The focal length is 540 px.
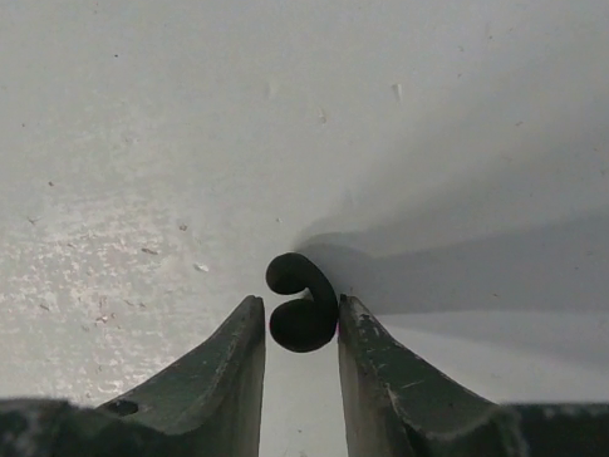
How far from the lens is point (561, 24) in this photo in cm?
11.0

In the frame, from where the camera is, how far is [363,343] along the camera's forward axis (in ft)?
0.343

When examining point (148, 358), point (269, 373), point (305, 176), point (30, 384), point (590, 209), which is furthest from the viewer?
point (30, 384)

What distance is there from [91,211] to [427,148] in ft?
0.369

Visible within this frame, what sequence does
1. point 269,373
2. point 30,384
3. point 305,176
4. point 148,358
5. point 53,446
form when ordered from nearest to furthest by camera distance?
point 53,446
point 305,176
point 269,373
point 148,358
point 30,384

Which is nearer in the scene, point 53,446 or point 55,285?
point 53,446

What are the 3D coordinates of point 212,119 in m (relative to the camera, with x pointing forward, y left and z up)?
(0.149, 0.025, 0.030)

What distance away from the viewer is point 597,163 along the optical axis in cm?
11.6

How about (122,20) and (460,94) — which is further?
(122,20)

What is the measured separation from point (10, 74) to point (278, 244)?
10.3cm

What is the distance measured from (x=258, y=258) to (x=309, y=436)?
64 millimetres

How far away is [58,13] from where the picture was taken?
0.157 metres

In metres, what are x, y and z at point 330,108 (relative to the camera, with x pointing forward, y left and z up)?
(0.135, -0.007, 0.030)

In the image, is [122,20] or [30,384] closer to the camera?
[122,20]

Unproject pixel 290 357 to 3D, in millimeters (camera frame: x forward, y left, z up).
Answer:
(167, 4, -40)

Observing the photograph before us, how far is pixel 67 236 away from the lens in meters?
0.187

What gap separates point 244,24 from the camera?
0.136 meters

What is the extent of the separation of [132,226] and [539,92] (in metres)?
0.124

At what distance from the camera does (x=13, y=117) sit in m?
0.178

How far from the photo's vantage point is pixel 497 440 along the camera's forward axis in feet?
0.118

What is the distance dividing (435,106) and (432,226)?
30 mm

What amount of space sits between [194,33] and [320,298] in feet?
0.257

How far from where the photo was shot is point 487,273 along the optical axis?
0.438 feet
